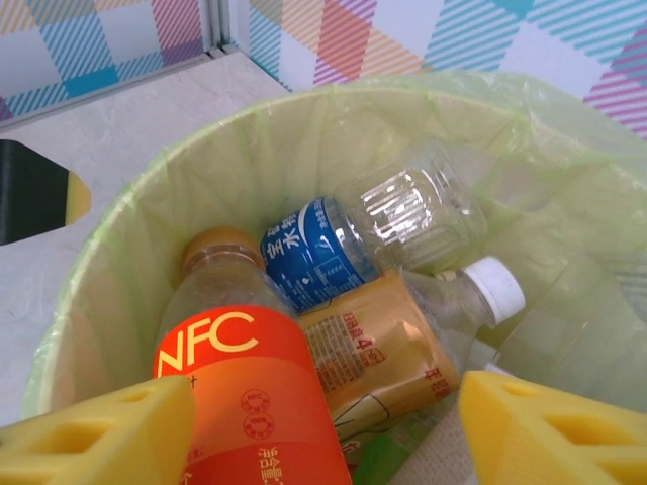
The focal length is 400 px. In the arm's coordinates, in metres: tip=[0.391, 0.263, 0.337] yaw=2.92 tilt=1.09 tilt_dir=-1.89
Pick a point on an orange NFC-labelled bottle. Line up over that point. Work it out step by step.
Orange NFC-labelled bottle: at (244, 394)
Going straight down, the gripper lands at: (311, 415)
Gap right in the picture ~ -0.019 m
Gap up in the picture ~ 0.004 m
Picture right, in the arm's axes = (cos(yaw), sin(yaw)) = (cos(2.92), sin(2.92)) = (-0.976, 0.220)
Picture up, in the arm's axes = (-sin(yaw), cos(yaw)) = (-0.220, -0.976)
Move = gap right * picture right + gap up * picture up = -0.019 * (-0.976, 0.220) + 0.004 * (-0.220, -0.976) = (0.018, -0.008) m
Goal = tip + move = (0.391, 0.263) + (0.018, -0.008) = (0.409, 0.255) m
Length of the move = sqrt(0.018**2 + (-0.008)**2) = 0.01970 m
Lined up before the move (within 0.02 m)? 0.01970 < 0.02, so yes
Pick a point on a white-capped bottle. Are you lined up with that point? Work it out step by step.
White-capped bottle: at (495, 288)
Going straight down, the gripper lands at: (311, 415)
Gap right in the picture ~ 0.087 m
Gap up in the picture ~ 0.062 m
Picture right, in the arm's axes = (cos(yaw), sin(yaw)) = (cos(2.92), sin(2.92)) = (-0.976, 0.220)
Picture up, in the arm's axes = (-sin(yaw), cos(yaw)) = (-0.220, -0.976)
Move = gap right * picture right + gap up * picture up = 0.087 * (-0.976, 0.220) + 0.062 * (-0.220, -0.976) = (-0.099, -0.041) m
Goal = tip + move = (0.391, 0.263) + (-0.099, -0.041) = (0.292, 0.222) m
Length of the move = sqrt((-0.099)**2 + (-0.041)**2) = 0.107 m
Lined up (within 0.02 m)? 0.107 >= 0.02, so no
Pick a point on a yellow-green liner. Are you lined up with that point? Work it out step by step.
Yellow-green liner: at (152, 233)
Going straight down, the gripper lands at: (311, 415)
Gap right in the picture ~ -0.062 m
Gap up in the picture ~ 0.070 m
Picture right, in the arm's axes = (cos(yaw), sin(yaw)) = (cos(2.92), sin(2.92)) = (-0.976, 0.220)
Picture up, in the arm's axes = (-sin(yaw), cos(yaw)) = (-0.220, -0.976)
Move = gap right * picture right + gap up * picture up = -0.062 * (-0.976, 0.220) + 0.070 * (-0.220, -0.976) = (0.045, -0.082) m
Goal = tip + move = (0.391, 0.263) + (0.045, -0.082) = (0.436, 0.181) m
Length of the move = sqrt(0.045**2 + (-0.082)**2) = 0.094 m
Lined up (within 0.02 m)? 0.094 >= 0.02, so no
